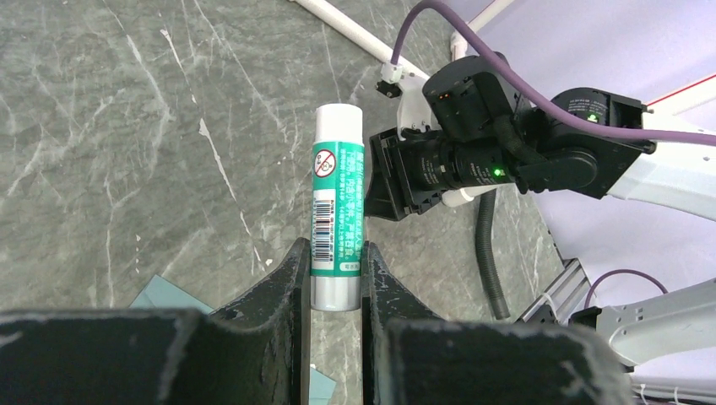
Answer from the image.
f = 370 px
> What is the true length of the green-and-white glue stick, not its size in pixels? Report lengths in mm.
73
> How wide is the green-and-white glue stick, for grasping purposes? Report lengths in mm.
18
